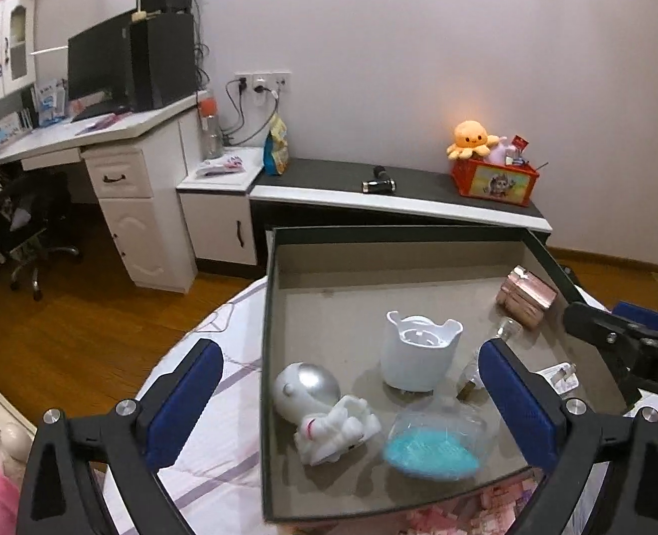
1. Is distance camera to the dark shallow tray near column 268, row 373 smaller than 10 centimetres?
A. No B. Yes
A
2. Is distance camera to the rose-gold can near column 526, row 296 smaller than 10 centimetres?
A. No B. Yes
A
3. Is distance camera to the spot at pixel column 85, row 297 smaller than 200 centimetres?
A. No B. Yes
B
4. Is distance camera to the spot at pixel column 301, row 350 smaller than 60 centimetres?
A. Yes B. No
A
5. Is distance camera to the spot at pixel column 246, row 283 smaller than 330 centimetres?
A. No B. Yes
B
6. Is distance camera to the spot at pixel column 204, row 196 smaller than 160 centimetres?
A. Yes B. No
A
